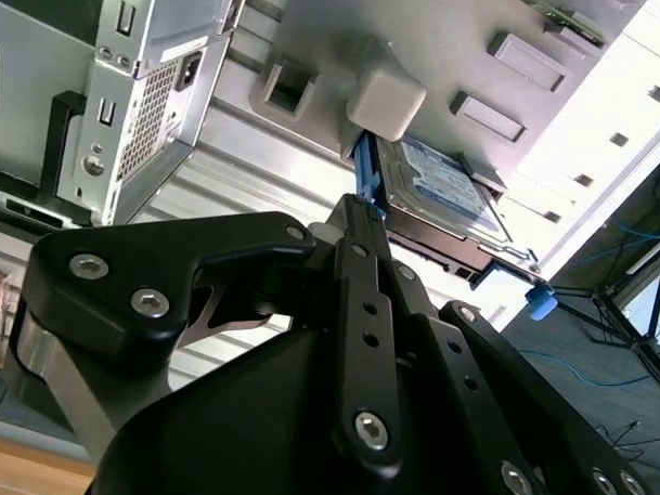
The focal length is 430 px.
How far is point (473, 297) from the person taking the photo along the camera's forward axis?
43.6 centimetres

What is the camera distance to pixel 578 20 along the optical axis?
278 mm

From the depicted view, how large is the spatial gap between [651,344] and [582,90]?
1042 millimetres

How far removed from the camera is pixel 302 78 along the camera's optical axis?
1.017 ft

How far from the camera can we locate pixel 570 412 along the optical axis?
0.312 feet

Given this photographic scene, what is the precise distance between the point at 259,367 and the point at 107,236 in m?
0.04

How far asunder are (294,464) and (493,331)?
0.244 ft

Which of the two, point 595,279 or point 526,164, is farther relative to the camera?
point 595,279

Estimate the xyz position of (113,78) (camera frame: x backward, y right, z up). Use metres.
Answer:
(-0.166, -0.085, 0.067)

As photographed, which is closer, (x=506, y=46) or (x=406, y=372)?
(x=406, y=372)

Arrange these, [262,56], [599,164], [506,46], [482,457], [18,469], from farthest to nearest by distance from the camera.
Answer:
1. [18,469]
2. [599,164]
3. [262,56]
4. [506,46]
5. [482,457]

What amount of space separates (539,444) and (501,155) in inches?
11.83

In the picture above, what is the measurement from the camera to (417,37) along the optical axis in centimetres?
30.6

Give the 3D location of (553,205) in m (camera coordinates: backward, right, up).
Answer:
(-0.381, 0.198, 0.038)

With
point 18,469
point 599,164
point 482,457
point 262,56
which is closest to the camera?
point 482,457

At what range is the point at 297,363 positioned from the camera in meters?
0.08

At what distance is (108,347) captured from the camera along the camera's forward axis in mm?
69

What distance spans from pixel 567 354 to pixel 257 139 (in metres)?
1.62

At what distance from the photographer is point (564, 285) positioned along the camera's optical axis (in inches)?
55.19

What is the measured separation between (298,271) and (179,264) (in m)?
0.03

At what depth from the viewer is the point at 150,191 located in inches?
10.79

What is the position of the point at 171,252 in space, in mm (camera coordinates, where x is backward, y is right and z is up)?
(-87, -32, -1)
